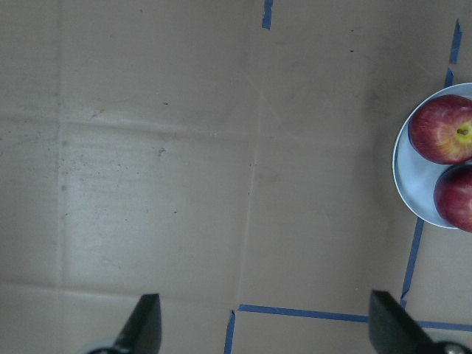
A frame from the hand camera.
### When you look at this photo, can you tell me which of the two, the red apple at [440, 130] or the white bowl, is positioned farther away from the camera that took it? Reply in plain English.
Measured from the camera, the farther of the red apple at [440, 130] and the white bowl is the white bowl.

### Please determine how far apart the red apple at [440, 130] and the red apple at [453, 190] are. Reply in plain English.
The distance from the red apple at [440, 130] to the red apple at [453, 190] is 3.2 inches.

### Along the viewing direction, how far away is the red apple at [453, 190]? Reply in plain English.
The camera's distance to the red apple at [453, 190] comes out to 15.9 inches.

